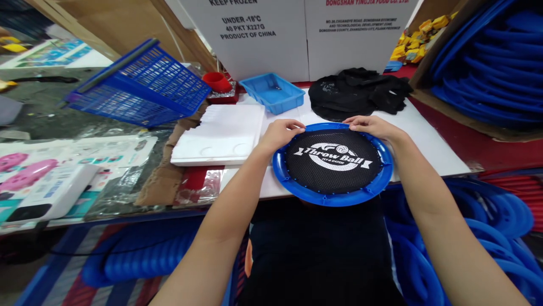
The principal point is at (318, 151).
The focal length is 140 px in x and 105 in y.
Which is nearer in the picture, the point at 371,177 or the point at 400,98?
the point at 371,177

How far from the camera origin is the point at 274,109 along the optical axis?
0.42 metres

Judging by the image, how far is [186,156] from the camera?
1.033ft

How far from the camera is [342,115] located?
0.44 m

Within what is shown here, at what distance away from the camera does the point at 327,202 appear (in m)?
0.29

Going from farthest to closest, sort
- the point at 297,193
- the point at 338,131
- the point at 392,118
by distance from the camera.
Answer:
the point at 392,118
the point at 338,131
the point at 297,193

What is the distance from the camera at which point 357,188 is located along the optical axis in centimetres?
30.3

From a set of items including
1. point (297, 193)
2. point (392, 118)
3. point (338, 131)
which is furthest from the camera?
point (392, 118)

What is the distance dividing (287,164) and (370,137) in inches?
9.70

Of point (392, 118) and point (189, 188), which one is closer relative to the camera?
point (189, 188)

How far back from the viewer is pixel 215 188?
0.32m

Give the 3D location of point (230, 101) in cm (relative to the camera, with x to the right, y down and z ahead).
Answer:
(-29.9, -22.7, 46.8)

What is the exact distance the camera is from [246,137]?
34.7 cm

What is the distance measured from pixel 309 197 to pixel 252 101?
1.493ft

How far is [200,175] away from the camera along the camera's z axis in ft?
1.11

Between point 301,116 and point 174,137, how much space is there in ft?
1.09

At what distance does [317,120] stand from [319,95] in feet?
0.47

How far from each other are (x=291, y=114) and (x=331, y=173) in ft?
0.96

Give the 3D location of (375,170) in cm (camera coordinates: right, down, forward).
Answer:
(13.7, 5.9, 32.6)

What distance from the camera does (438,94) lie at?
497 millimetres

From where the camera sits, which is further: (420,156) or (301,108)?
(301,108)

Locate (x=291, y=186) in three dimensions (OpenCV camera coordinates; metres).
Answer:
(-0.061, 0.101, 0.303)

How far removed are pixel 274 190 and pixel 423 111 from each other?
0.57 meters
